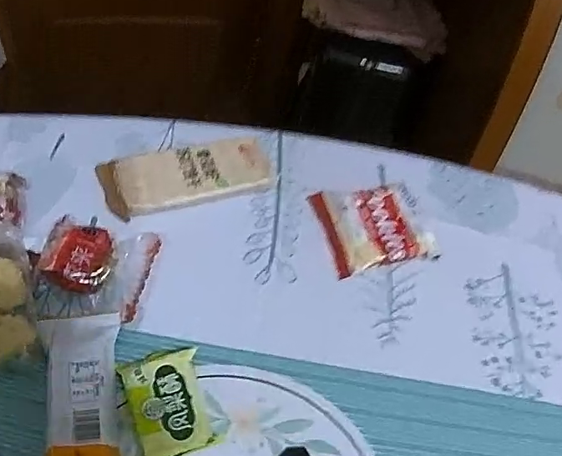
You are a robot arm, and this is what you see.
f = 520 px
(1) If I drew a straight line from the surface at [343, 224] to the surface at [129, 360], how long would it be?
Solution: 171 millimetres.
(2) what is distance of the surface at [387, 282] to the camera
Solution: 345 millimetres.
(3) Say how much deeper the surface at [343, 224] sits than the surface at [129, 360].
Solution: 67 millimetres.
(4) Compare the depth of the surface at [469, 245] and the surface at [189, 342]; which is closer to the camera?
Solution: The surface at [189, 342].
